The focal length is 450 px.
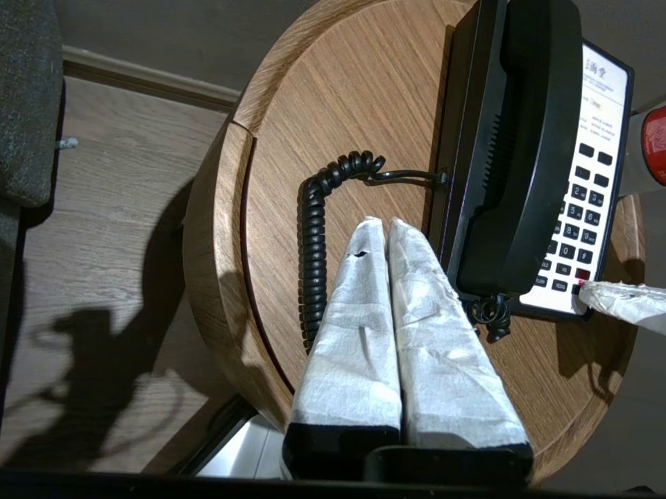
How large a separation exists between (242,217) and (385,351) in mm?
203

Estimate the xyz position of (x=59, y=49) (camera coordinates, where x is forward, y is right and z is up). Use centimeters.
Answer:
(60.1, -36.0, 26.3)

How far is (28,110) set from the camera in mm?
472

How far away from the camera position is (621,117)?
13.47 inches

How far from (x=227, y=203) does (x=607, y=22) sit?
52.8 centimetres

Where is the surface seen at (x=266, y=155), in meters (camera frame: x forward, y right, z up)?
(0.286, -0.041, 0.059)

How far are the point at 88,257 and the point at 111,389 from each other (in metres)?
0.234

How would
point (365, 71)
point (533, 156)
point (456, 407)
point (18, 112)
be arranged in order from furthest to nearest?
point (18, 112), point (365, 71), point (533, 156), point (456, 407)

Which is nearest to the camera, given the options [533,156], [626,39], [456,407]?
[456,407]

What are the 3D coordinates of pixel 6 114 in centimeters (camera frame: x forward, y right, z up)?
(40.1, -28.6, 11.9)

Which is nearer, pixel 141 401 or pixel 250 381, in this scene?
pixel 250 381

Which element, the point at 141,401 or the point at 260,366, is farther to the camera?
the point at 141,401

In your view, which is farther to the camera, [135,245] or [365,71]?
[135,245]

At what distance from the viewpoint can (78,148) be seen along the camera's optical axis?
75.6cm

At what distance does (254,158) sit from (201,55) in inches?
19.91

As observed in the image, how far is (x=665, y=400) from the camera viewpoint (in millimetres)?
876

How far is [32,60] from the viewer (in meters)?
0.465

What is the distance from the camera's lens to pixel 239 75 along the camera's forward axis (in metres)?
0.756

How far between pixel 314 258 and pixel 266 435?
16.01 inches

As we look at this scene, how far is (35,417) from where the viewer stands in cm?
74.5

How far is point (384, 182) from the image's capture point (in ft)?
1.048

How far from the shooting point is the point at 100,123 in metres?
0.768

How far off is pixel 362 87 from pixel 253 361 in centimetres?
20.1
